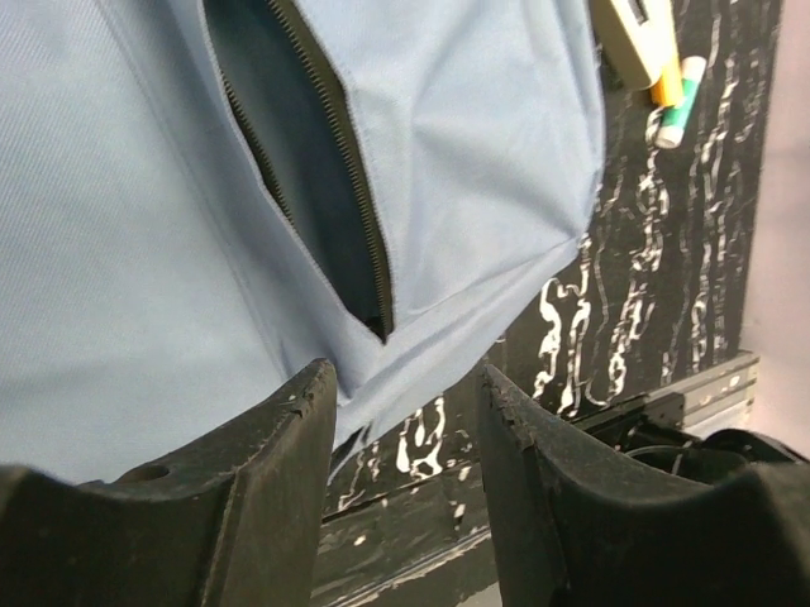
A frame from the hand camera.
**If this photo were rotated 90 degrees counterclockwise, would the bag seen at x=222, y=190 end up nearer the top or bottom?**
bottom

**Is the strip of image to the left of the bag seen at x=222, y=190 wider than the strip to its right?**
no

